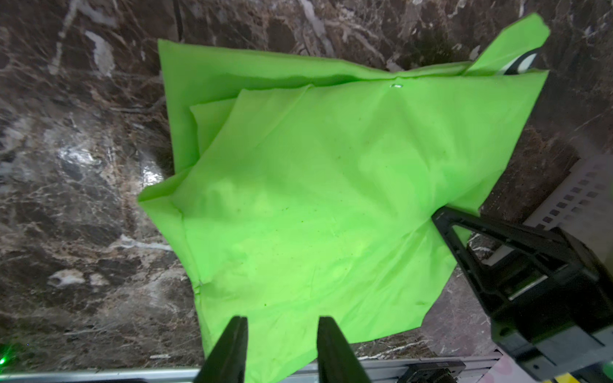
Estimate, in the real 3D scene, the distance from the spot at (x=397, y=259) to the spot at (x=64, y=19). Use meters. Close to 0.252 m.
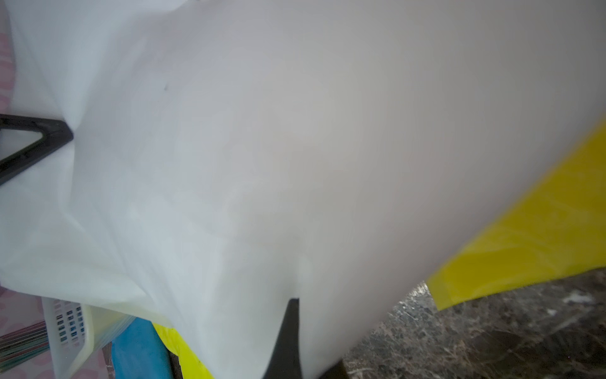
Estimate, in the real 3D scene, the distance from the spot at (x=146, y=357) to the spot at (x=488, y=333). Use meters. Close to 0.531 m.
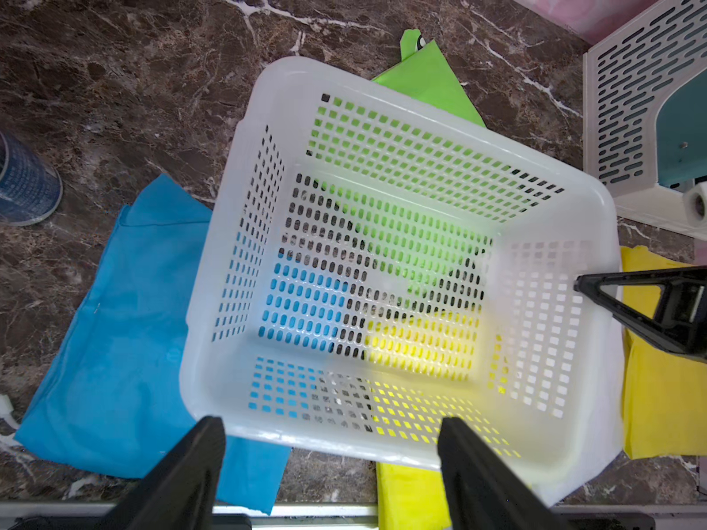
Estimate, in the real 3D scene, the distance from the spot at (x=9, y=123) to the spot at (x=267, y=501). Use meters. Close to 0.419 m.
